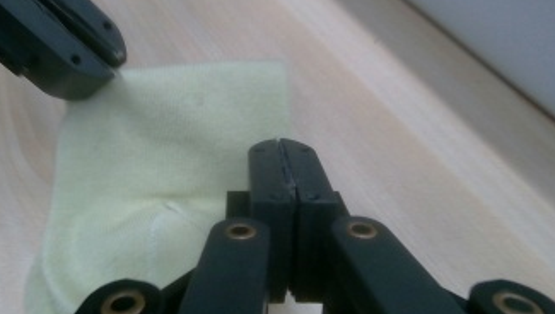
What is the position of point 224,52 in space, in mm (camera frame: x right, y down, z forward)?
(-26, -51, 176)

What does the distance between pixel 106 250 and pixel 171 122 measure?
0.137ft

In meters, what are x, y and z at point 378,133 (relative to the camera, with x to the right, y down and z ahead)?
(0.041, -0.010, 0.157)

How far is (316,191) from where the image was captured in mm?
76

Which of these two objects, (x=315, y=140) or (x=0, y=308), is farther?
(x=315, y=140)

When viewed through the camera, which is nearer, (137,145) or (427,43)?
(137,145)

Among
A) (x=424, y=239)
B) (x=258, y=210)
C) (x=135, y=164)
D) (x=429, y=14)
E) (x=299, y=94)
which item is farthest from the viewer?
(x=429, y=14)

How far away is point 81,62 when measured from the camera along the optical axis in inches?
3.99

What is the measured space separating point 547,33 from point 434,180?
0.065 m

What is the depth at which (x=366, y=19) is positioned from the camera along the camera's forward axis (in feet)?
0.632

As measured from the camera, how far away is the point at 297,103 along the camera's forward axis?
163 millimetres

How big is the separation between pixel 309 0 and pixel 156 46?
0.085m

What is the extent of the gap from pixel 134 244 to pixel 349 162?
0.086 metres

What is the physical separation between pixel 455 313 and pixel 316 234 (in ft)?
0.092

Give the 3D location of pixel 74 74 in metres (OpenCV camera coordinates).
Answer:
(-0.060, -0.024, 0.103)

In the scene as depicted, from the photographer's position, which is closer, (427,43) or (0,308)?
(0,308)

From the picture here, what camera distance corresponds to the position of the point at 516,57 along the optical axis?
0.156 m

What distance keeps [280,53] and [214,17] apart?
4.2 centimetres

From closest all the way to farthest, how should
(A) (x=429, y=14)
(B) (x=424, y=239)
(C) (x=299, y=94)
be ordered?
(B) (x=424, y=239)
(C) (x=299, y=94)
(A) (x=429, y=14)

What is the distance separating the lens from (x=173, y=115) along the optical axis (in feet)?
0.364

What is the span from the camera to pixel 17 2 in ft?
0.299

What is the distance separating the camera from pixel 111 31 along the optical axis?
0.104 meters

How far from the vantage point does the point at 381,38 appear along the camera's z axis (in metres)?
0.186
